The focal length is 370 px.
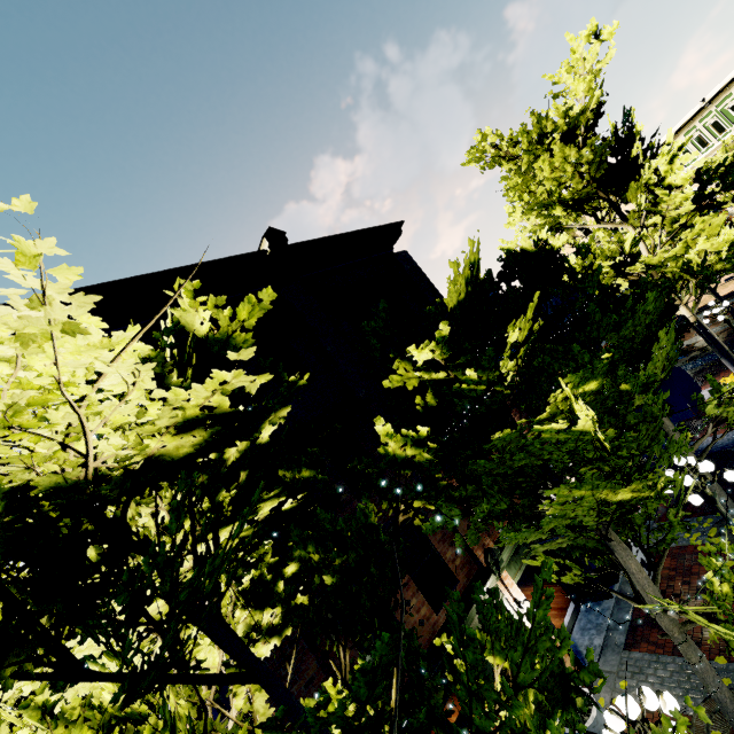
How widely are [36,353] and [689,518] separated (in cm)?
1641

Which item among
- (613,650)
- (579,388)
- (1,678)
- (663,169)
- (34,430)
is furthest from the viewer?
(663,169)

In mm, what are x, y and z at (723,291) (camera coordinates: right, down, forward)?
(30292, -6390, 31219)

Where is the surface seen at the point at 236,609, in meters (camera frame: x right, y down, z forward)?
(-1.85, 3.45, 5.23)

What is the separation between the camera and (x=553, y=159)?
16.0 m

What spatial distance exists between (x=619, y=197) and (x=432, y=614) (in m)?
20.5

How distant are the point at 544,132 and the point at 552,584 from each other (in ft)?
59.6

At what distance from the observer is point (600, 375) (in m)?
5.80

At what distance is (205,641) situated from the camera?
15.0ft

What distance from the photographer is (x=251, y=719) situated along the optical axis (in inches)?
384

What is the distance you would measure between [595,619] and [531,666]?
11518mm

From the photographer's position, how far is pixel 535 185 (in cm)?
1736

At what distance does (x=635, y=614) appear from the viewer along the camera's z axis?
33.3 ft

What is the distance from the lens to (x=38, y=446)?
5.83 ft

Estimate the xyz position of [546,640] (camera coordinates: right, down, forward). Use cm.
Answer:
(113, 171, 230)

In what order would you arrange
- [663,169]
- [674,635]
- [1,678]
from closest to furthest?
[1,678], [674,635], [663,169]

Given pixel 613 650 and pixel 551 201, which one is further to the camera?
pixel 551 201

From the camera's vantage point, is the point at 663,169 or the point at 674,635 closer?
the point at 674,635

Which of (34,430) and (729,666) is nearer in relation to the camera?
(34,430)

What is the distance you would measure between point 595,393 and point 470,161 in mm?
15175

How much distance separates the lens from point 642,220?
53.3 feet

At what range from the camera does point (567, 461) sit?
6145mm

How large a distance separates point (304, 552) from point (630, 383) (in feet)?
19.3
